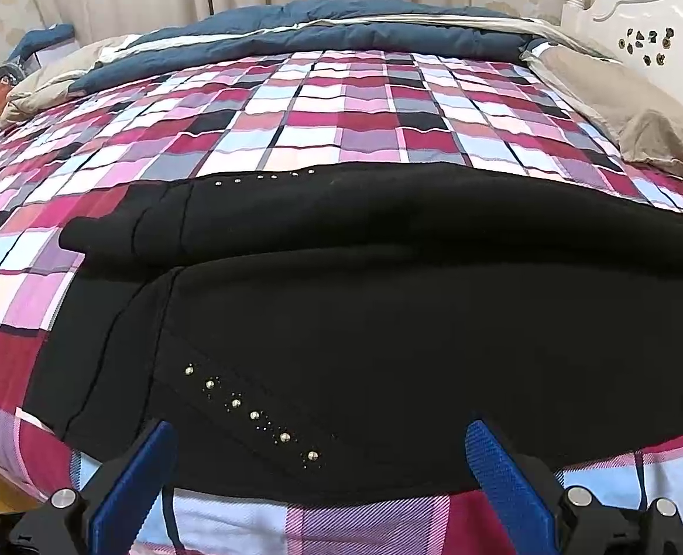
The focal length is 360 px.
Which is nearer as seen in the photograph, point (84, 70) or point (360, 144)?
point (360, 144)

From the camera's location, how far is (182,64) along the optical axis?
707 mm

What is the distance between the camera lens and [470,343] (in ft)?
0.603

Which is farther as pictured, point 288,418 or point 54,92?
point 54,92

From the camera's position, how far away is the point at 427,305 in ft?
0.650

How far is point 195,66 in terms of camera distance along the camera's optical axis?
2.343 ft

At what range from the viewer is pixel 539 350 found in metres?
0.181

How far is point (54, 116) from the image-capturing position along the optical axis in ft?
2.128

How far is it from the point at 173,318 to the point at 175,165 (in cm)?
22.3

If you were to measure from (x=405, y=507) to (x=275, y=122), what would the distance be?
414 mm

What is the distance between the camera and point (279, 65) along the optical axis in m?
0.641

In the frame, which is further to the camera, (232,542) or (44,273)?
(44,273)

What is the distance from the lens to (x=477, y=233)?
8.45 inches

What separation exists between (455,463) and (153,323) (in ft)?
0.588

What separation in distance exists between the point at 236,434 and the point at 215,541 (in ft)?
0.202

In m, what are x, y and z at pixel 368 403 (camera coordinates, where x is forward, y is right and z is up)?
(0.162, 0.013, -0.059)

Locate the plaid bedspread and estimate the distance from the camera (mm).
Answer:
[261, 123], 407 mm

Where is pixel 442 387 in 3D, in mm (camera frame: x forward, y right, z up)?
(168, 51, -54)
